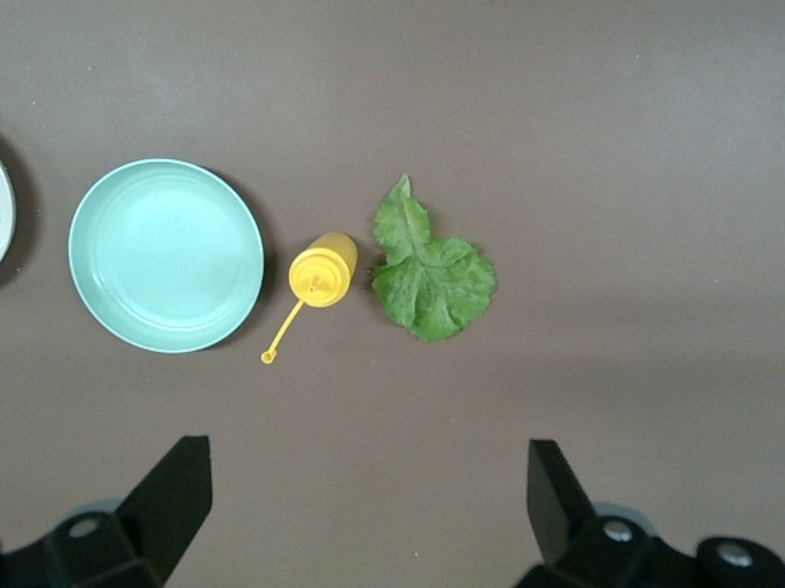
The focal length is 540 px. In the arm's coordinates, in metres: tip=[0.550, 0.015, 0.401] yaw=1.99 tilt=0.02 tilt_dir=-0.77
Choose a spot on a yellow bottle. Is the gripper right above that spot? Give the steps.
Yellow bottle: pixel (320, 273)
Where the gripper would land: (404, 266)
Offset right in the picture ≈ -0.061 m
Offset up in the picture ≈ 0.016 m
Picture right, in the arm's axes = (cos(yaw), sin(yaw)) = (cos(1.99), sin(1.99)) = (-0.407, 0.913)
Picture up, in the arm's axes = (-sin(yaw), cos(yaw)) = (-0.913, -0.407)
Move = offset right × picture right + offset up × picture up = -0.061 × (-0.407, 0.913) + 0.016 × (-0.913, -0.407) = (0.010, -0.062) m
Target = tip + move = (0.550, 0.015) + (0.010, -0.062) = (0.560, -0.047) m
Length of the move = √(0.010² + (-0.062)²) = 0.063 m
Lined up (within 0.02 m)? 0.063 ≥ 0.02, so no
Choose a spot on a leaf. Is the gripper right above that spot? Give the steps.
Leaf: pixel (436, 284)
Where the gripper would land: (404, 266)
Offset right in the picture ≈ 0.032 m
Offset up in the picture ≈ -0.020 m
Picture right, in the arm's axes = (cos(yaw), sin(yaw)) = (cos(1.99), sin(1.99)) = (-0.407, 0.913)
Picture up, in the arm's axes = (-sin(yaw), cos(yaw)) = (-0.913, -0.407)
Move = offset right × picture right + offset up × picture up = 0.032 × (-0.407, 0.913) + (-0.020) × (-0.913, -0.407) = (0.005, 0.037) m
Target = tip + move = (0.550, 0.015) + (0.005, 0.037) = (0.555, 0.052) m
Length of the move = √(0.005² + 0.037²) = 0.037 m
Lined up (within 0.02 m)? 0.037 ≥ 0.02, so no
